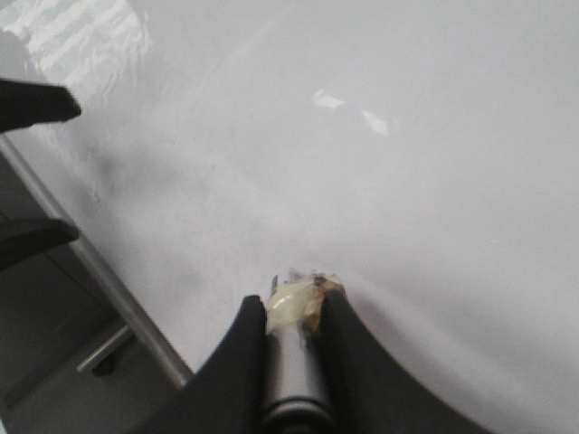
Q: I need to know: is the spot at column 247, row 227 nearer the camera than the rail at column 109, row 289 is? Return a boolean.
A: True
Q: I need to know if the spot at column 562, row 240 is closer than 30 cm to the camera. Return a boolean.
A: True
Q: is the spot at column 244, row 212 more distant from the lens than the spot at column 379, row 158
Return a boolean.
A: True
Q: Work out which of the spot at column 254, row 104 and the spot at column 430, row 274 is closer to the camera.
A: The spot at column 430, row 274, I think.
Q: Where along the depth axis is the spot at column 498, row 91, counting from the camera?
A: Maybe 16.0 cm.
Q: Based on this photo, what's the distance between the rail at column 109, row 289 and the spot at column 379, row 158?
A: Looks like 25.7 cm.
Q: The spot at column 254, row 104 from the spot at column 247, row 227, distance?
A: ~6.8 cm
